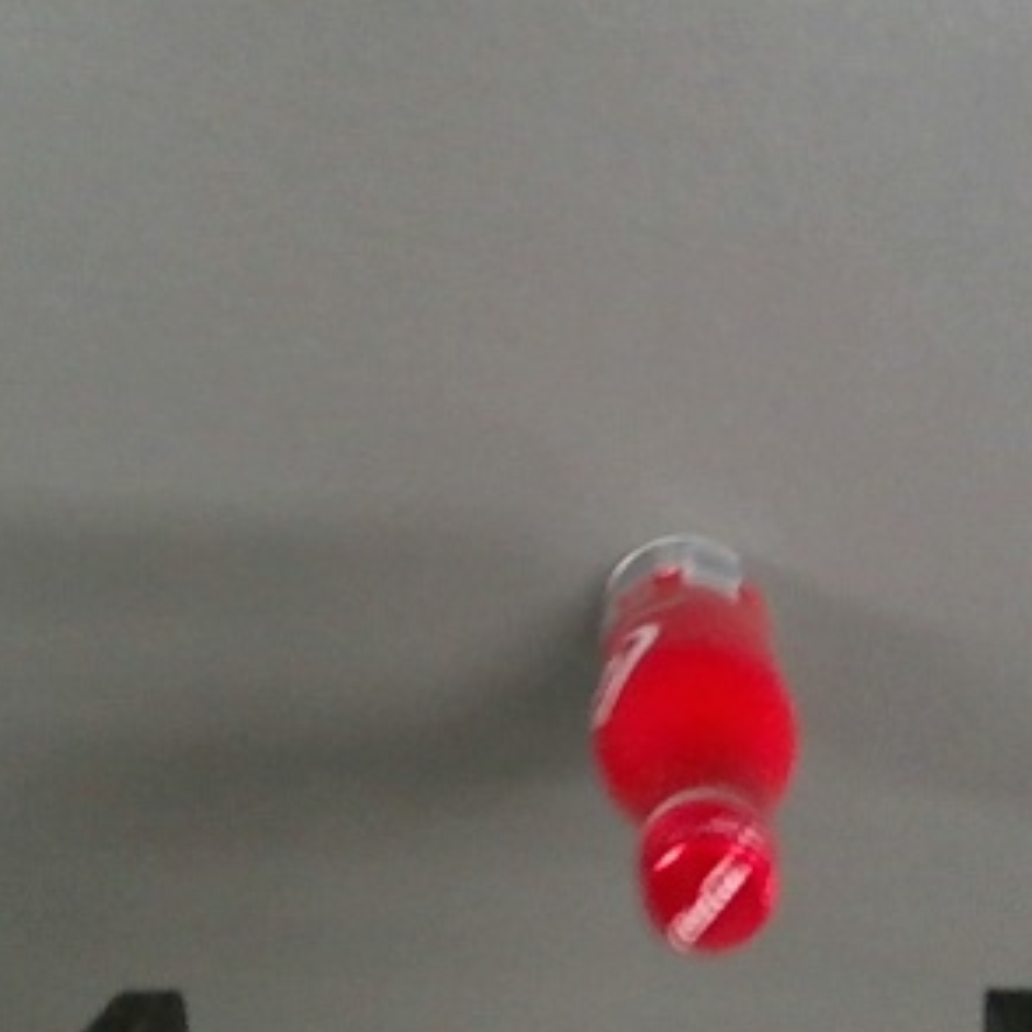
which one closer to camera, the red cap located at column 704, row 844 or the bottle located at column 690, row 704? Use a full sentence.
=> Comparing the red cap located at column 704, row 844 with the bottle located at column 690, row 704, the nearer to the camera is the red cap.
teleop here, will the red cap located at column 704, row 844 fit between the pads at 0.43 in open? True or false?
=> False.
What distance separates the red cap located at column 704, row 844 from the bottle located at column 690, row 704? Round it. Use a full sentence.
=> The actual distance between the red cap located at column 704, row 844 and the bottle located at column 690, row 704 is close to 5 cm.
